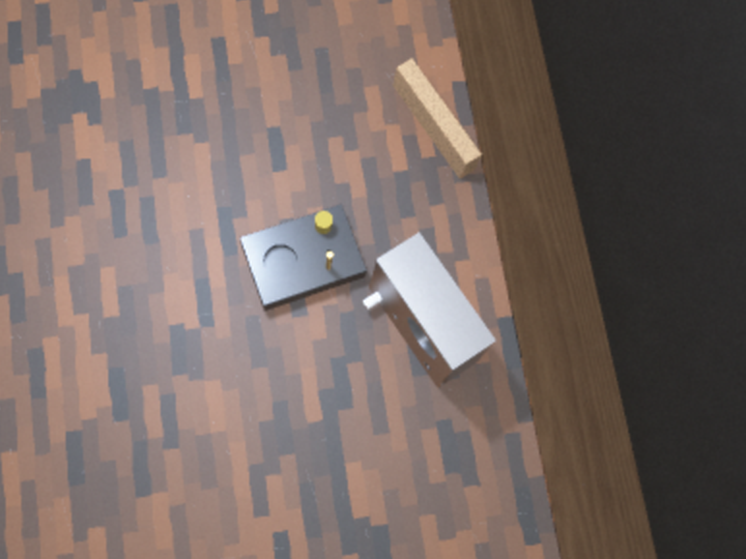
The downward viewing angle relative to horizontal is 75°.
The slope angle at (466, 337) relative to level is 0°.
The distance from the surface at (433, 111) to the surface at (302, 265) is 0.191 m.
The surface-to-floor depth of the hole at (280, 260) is 0.008 m.
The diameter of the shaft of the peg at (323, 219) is 0.016 m.
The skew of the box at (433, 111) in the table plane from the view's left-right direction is 57°.
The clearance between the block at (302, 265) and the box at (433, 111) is 0.114 m.
